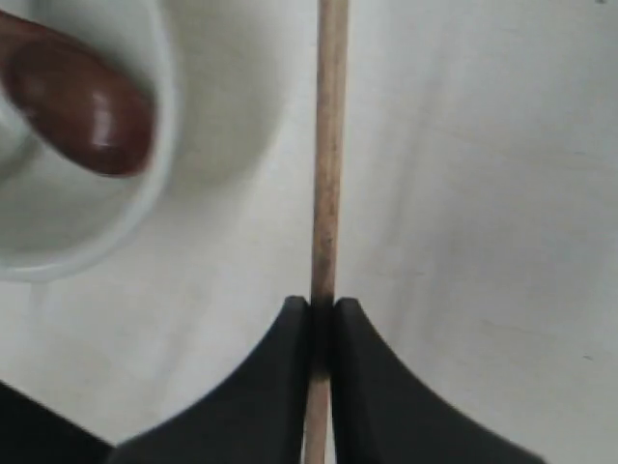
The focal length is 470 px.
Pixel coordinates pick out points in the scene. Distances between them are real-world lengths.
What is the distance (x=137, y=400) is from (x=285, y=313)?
147 mm

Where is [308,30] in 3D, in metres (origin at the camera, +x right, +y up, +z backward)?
(0.000, 0.060, -0.158)

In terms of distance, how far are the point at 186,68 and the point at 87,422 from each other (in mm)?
173

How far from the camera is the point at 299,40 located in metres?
0.160

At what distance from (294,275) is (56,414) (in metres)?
0.149

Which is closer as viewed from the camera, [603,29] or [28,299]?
[603,29]

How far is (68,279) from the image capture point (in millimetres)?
207

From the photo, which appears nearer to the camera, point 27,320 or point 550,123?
point 550,123

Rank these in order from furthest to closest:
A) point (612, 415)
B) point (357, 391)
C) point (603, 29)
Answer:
point (612, 415), point (603, 29), point (357, 391)

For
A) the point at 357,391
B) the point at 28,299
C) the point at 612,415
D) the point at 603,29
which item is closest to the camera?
the point at 357,391

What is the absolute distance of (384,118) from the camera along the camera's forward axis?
16.3cm

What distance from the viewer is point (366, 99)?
16.2cm

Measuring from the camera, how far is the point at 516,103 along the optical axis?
15.4 centimetres

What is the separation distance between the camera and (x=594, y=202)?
15.8 cm

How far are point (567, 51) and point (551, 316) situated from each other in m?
0.090

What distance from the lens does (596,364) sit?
0.566ft

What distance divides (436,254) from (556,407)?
7.4 centimetres

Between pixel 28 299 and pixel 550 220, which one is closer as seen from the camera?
pixel 550 220

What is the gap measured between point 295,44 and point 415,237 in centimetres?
7.9

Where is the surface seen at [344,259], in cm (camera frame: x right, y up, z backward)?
(1.4, -1.8, -18.0)

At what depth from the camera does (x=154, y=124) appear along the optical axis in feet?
0.561

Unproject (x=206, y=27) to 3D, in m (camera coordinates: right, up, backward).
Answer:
(-0.035, 0.063, -0.164)

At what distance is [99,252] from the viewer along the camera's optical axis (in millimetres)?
148
